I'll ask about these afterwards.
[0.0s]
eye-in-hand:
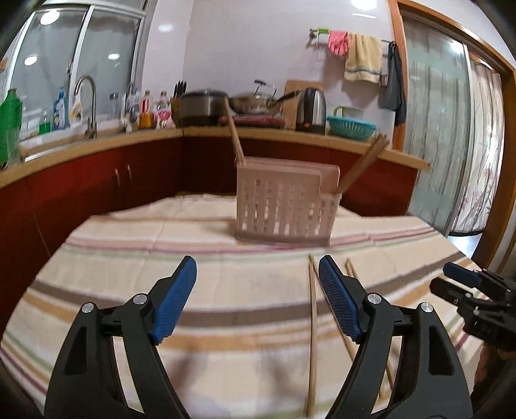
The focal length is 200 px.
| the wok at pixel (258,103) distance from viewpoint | 0.94 m |
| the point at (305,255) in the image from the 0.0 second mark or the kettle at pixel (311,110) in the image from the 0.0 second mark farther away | the kettle at pixel (311,110) in the image from the 0.0 second mark |
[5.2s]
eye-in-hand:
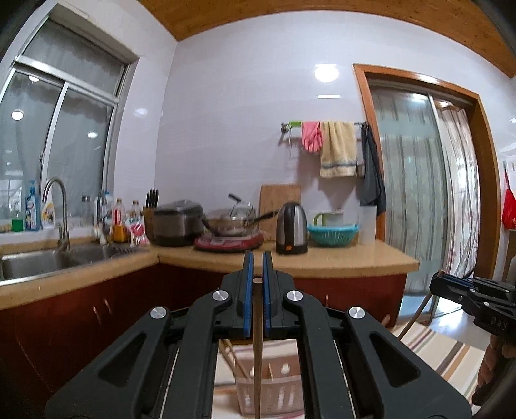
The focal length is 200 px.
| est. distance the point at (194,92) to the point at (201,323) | 1.86 m |
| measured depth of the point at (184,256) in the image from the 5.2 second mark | 0.83 m |
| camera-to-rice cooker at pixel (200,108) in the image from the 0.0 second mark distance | 0.99 m |
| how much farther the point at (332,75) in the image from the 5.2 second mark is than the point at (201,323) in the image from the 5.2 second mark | 1.12 m |
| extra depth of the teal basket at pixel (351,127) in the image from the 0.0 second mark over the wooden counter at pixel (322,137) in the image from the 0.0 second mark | 0.19 m |
